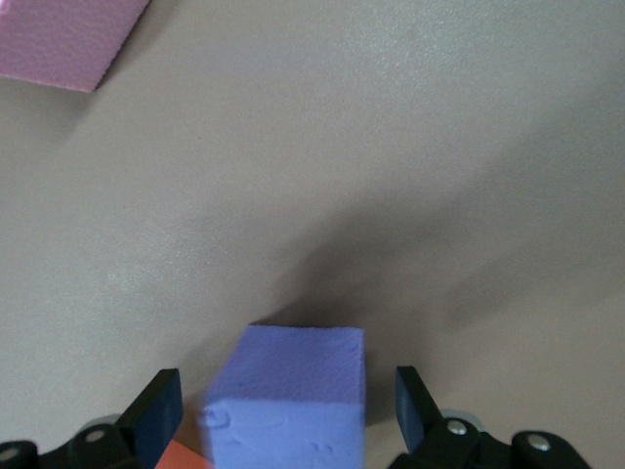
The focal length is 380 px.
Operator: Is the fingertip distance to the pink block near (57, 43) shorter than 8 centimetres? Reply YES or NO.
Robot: NO
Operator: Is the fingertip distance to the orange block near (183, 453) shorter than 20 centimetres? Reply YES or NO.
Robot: YES
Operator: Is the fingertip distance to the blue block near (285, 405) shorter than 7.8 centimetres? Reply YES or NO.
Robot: YES
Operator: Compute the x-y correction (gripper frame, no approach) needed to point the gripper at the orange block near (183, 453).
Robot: 6.5 centimetres left, 7.2 centimetres down
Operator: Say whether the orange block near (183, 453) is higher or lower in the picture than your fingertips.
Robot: lower
